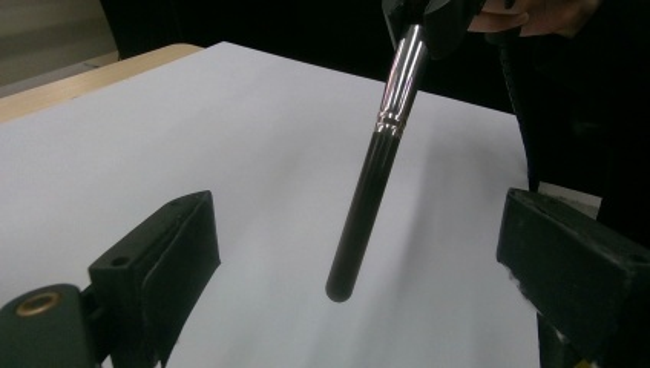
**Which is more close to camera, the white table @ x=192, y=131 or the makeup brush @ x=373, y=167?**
I'd say the makeup brush.

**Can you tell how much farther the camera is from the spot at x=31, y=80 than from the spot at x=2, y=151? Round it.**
The spot at x=31, y=80 is farther by 103 centimetres.

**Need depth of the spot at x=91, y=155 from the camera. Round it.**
Maybe 30 centimetres.

